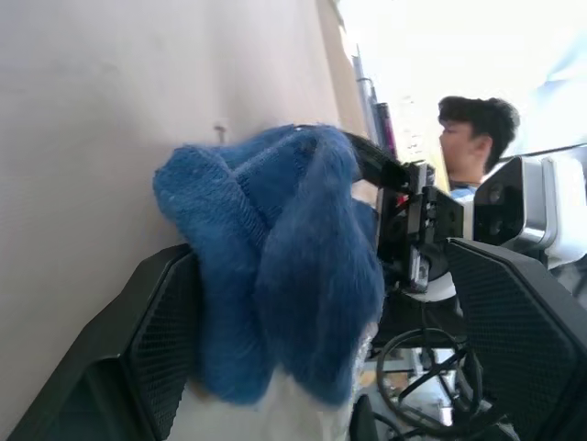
The surface at (105, 31) appears at a camera distance of 9.3cm.
The Euclidean distance from the surface at (105, 31) to the surface at (123, 50) measures 0.6cm.
Comparing the surface at (251, 187) and the surface at (480, 199), the more distant object is the surface at (480, 199).
The range from the camera to the surface at (123, 50) is 9.8cm.
Measured from the camera, the surface at (516, 299) is 6.9cm away.
The depth of the surface at (199, 387) is 9.4cm.
The surface at (169, 135) appears at a camera distance of 10.8cm.
